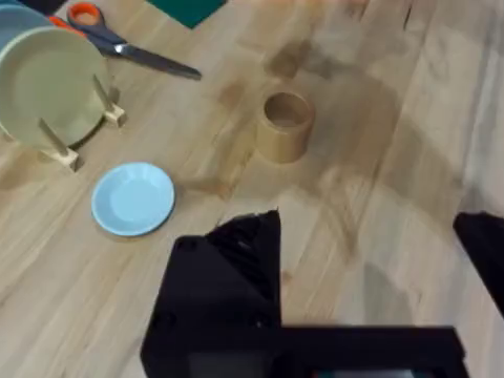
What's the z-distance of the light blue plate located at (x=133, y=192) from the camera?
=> Approx. 15.2 inches.
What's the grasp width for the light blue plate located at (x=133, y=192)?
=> Approx. 3.1 inches.
